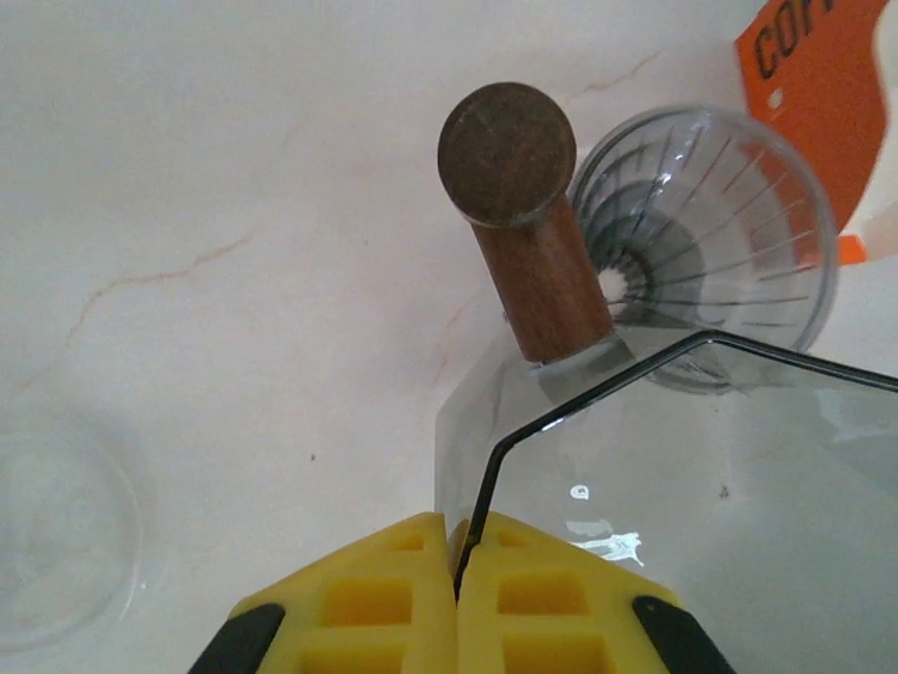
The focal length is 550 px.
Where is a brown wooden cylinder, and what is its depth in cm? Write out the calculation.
Pixel: (507, 155)
Edges: (492, 84), (549, 361)
Apparent size = sqrt((549 - 492)**2 + (361 - 84)**2) = 283 px
Physical size ~ 4.5 cm
Distance = focal length * physical size / apparent size = 550 * 4.5 / 283 = 8.7 cm
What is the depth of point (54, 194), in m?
0.244
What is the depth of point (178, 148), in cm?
25.2
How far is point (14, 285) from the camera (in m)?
0.239
